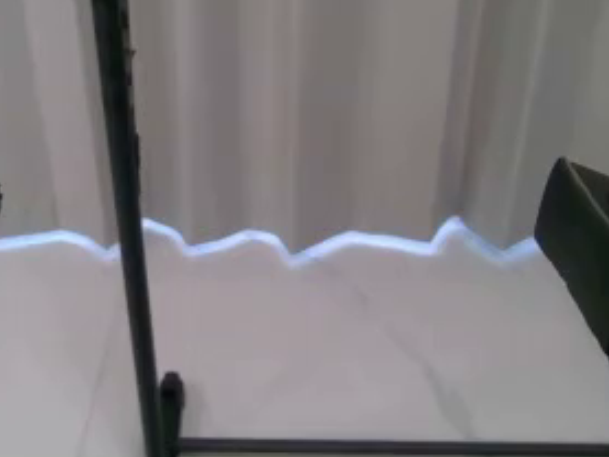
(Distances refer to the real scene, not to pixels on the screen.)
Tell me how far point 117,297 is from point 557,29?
82.6 centimetres

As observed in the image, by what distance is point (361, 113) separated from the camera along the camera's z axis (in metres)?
1.145

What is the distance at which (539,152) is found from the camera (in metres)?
1.187

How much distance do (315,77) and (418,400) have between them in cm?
51.7

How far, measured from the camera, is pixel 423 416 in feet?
3.562

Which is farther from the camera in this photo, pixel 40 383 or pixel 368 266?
pixel 368 266

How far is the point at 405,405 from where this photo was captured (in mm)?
1103

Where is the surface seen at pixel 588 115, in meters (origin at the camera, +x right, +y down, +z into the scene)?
(0.428, -0.174, 1.145)

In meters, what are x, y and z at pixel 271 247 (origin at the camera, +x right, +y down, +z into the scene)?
(-0.067, 0.036, 1.349)

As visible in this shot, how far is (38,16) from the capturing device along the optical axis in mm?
1042

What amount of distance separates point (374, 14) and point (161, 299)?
0.598 metres

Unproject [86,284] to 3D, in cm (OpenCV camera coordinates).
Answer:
(-39.4, 10.3, 125.2)

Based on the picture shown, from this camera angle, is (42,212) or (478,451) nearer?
(478,451)

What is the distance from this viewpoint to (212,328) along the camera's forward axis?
1199 millimetres

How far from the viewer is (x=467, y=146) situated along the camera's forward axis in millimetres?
1206

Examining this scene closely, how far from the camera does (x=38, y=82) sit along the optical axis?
3.608ft

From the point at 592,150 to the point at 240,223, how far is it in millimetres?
610

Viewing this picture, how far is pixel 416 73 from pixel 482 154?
202 millimetres

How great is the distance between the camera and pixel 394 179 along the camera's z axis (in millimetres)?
1231

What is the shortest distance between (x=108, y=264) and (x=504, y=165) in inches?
27.95
